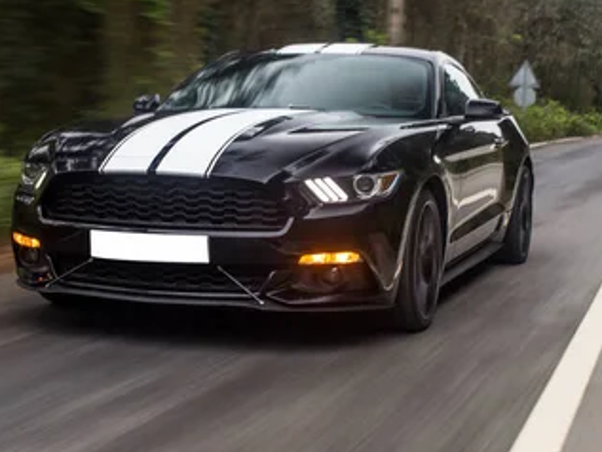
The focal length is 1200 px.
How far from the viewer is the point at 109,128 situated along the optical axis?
6057mm

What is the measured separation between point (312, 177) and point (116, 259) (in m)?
0.96

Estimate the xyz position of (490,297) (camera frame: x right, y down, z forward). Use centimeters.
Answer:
(115, 43, 739)

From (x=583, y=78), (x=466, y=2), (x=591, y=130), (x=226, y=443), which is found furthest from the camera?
(x=583, y=78)

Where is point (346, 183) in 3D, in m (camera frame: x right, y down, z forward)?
(0.20, -0.19, 5.42)

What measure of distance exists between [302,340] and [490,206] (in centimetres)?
247

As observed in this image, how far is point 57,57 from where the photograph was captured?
40.2 ft

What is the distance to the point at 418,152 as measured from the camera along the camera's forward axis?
602 cm

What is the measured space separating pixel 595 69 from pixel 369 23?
134 ft

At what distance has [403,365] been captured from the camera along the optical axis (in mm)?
5382

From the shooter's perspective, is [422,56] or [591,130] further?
[591,130]

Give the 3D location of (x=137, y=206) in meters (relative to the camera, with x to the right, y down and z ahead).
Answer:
(-0.74, -0.09, 5.40)

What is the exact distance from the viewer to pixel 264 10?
29153 millimetres

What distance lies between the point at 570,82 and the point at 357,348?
66.8 metres

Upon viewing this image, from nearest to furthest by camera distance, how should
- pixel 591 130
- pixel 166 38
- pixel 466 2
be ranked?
pixel 166 38, pixel 466 2, pixel 591 130

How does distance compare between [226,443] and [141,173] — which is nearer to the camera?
[226,443]

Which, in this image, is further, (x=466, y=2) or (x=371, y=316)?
(x=466, y=2)

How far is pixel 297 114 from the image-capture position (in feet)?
20.5

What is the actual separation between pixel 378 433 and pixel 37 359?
1705 millimetres

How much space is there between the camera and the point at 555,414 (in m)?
4.63

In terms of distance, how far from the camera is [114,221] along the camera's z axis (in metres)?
5.44

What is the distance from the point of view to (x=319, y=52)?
7294 millimetres

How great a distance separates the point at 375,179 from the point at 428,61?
1.96 meters
